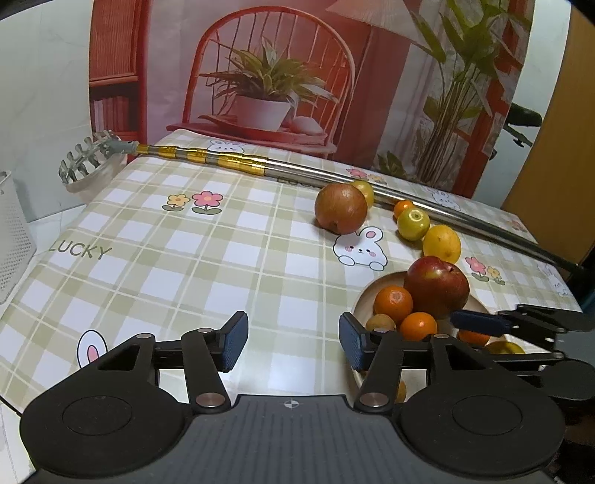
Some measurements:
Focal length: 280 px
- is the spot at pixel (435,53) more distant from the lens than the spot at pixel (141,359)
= Yes.
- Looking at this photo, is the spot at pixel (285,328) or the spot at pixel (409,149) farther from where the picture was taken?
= spot at pixel (409,149)
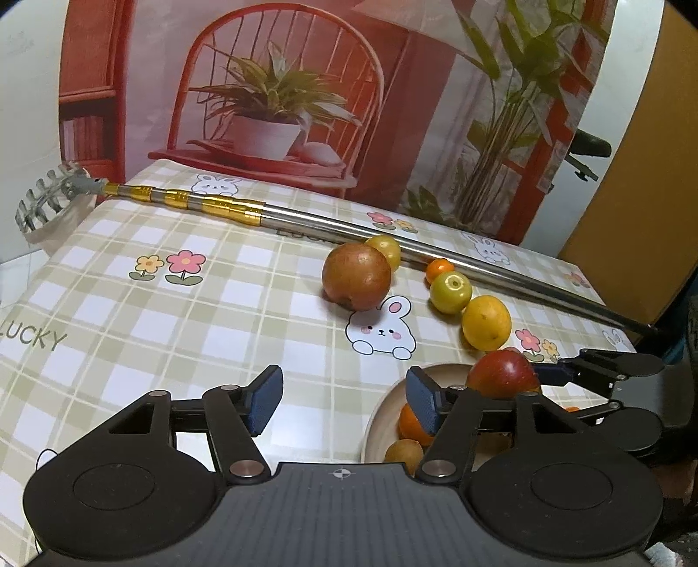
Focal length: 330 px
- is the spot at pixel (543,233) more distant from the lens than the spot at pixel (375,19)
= Yes.
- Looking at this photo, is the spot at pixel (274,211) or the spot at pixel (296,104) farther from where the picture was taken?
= spot at pixel (296,104)
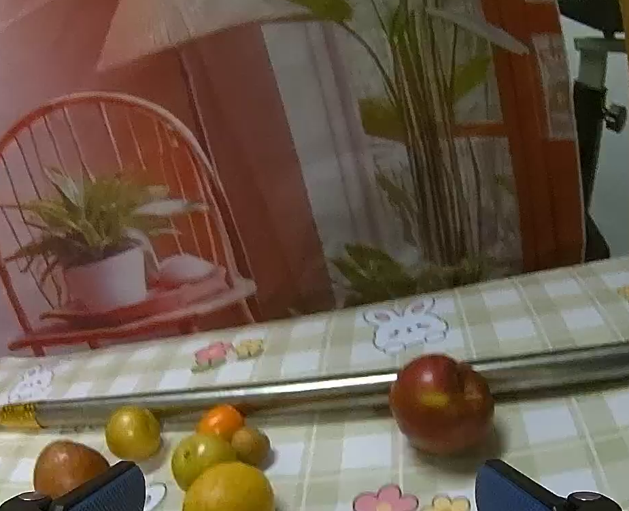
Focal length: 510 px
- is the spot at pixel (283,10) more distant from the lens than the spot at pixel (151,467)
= Yes.
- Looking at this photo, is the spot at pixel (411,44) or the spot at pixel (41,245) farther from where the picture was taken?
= spot at pixel (41,245)
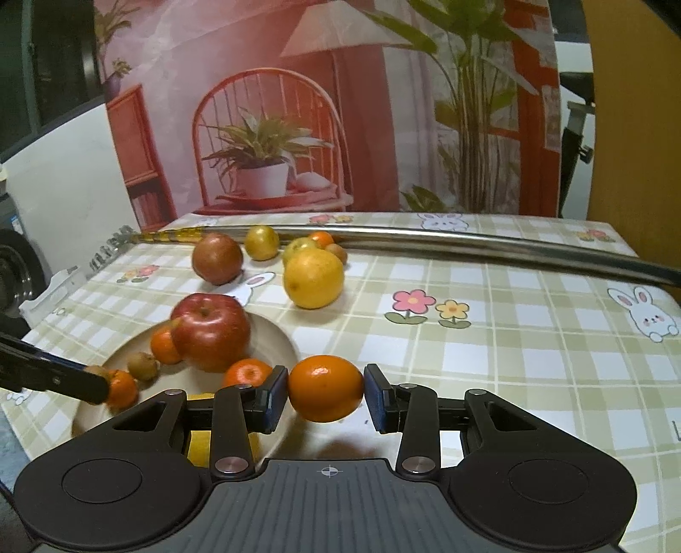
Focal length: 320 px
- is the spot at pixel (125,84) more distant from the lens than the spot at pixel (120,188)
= No.
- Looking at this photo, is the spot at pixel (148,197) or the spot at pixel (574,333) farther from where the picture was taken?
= spot at pixel (148,197)
